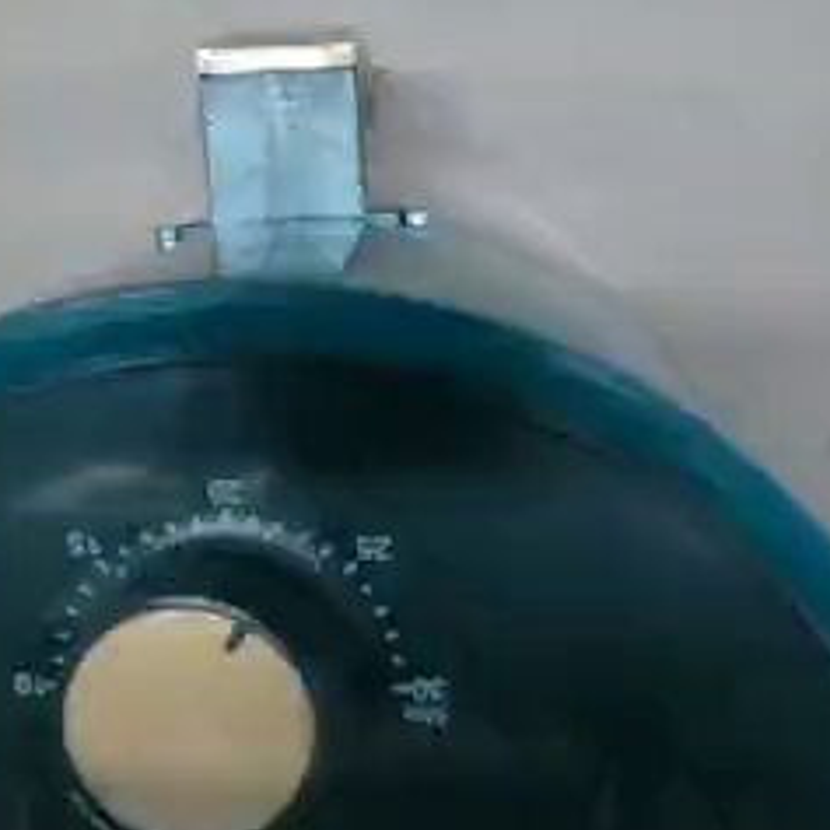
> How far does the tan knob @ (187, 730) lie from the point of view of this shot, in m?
Close to 0.161 metres.
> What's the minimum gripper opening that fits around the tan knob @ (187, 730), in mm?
Best guess: 29 millimetres.
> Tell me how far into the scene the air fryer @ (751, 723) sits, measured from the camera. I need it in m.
Looks like 0.180 metres.
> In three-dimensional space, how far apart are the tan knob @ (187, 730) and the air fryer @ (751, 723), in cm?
7.5 centimetres or so.
